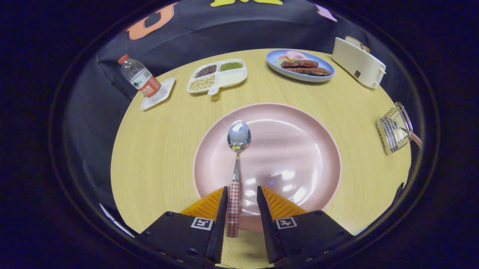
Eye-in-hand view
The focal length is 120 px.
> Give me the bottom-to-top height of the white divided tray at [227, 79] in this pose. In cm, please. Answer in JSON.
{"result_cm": 2.6}
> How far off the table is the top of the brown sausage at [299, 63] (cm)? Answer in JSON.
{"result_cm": 4.7}
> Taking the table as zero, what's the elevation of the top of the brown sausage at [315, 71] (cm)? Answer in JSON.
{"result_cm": 4.1}
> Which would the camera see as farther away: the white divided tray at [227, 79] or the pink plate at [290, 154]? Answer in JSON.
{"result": "white divided tray"}
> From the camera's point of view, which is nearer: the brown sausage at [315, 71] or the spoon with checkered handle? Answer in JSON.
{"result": "spoon with checkered handle"}
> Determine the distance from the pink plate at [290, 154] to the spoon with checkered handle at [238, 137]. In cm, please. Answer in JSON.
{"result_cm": 8.5}
